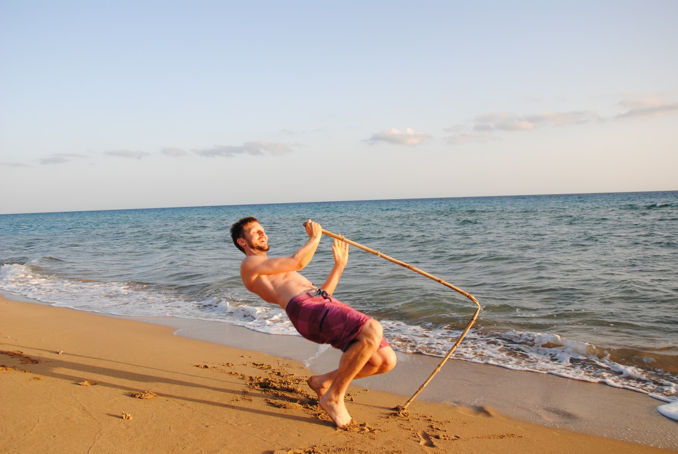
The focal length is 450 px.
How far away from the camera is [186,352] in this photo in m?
5.02

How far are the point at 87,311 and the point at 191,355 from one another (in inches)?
142

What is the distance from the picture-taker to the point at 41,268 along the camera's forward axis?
1273 centimetres

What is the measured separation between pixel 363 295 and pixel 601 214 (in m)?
24.3

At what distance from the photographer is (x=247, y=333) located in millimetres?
6098

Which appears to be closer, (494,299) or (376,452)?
(376,452)

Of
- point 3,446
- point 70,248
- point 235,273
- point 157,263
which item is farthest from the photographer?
point 70,248

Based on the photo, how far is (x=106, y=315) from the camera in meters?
7.14

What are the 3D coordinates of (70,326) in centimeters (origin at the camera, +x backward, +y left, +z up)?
(-606, 359, -134)

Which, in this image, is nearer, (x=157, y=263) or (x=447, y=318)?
(x=447, y=318)

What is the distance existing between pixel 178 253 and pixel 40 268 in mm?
3892

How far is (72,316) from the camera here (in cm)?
692

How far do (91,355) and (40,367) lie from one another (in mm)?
554

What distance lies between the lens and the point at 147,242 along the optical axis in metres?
20.3

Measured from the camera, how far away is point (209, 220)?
42531 millimetres

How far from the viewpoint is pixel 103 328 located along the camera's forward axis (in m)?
6.08

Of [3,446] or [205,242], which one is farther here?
[205,242]

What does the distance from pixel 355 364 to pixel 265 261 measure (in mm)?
949

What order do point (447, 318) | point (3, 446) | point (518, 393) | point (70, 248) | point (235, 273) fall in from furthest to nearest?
point (70, 248)
point (235, 273)
point (447, 318)
point (518, 393)
point (3, 446)

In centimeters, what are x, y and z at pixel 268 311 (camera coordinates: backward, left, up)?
(-735, 114, -136)

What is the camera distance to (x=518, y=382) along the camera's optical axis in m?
4.32

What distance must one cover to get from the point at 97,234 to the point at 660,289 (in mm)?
28179

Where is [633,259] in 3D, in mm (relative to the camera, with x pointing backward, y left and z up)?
(-10656, -6920, -772)
